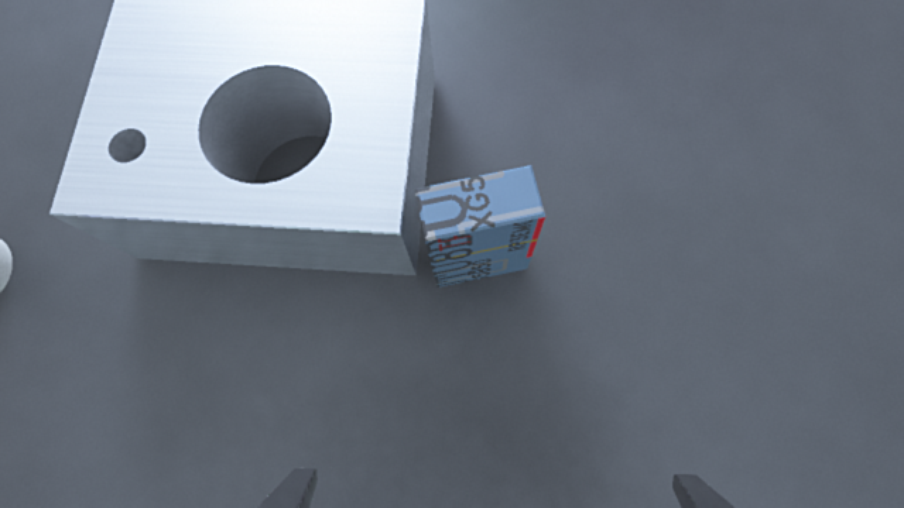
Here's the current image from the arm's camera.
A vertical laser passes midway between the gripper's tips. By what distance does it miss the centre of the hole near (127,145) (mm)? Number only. 153
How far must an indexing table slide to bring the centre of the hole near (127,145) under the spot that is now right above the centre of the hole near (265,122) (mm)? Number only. 46
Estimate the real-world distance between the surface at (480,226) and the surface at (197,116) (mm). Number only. 103
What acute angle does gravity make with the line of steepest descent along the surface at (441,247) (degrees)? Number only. 0
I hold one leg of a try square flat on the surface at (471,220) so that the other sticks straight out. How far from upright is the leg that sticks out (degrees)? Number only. 1
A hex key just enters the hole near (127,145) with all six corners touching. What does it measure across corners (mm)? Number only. 13
